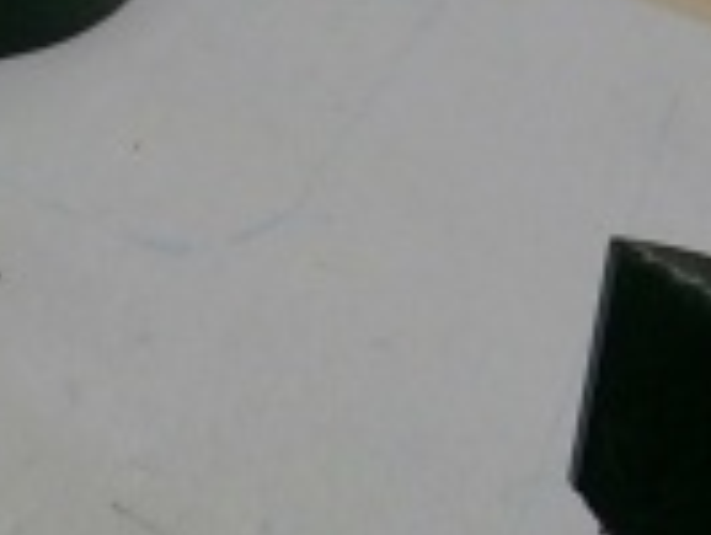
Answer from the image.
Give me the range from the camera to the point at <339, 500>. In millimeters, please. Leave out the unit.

214

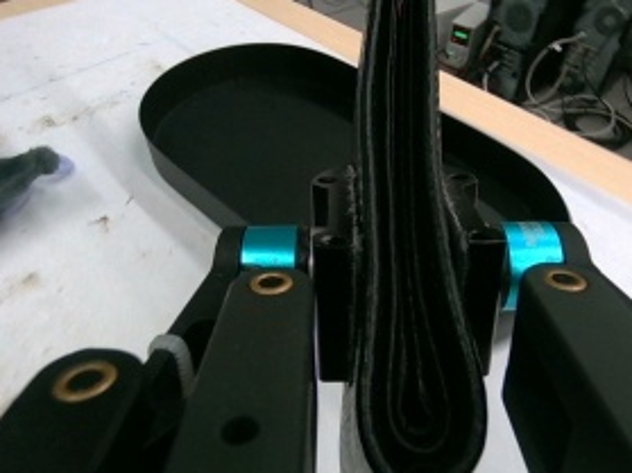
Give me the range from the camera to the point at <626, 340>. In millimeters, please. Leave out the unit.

61

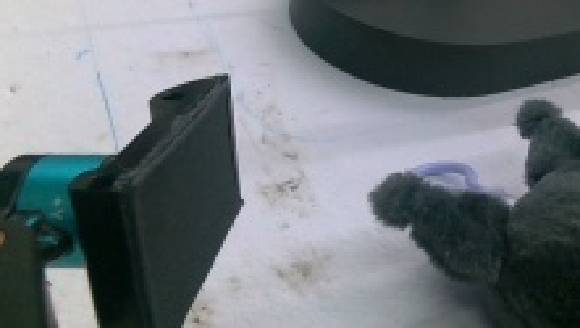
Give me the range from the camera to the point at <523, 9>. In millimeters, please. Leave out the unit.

335

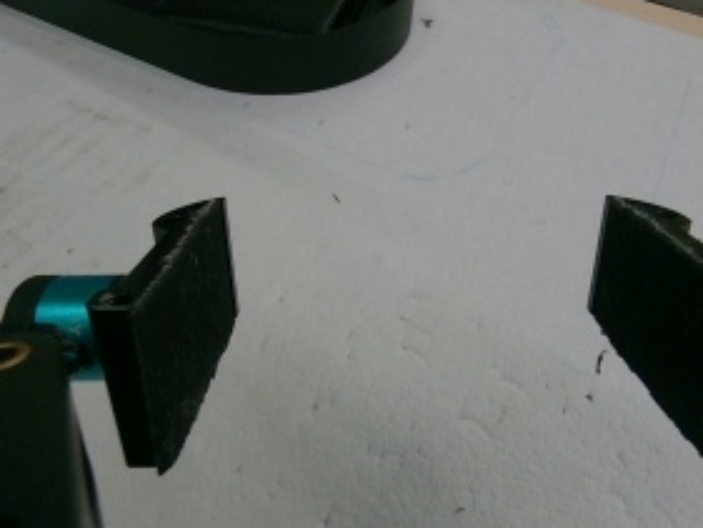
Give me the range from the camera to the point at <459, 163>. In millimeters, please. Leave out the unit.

235

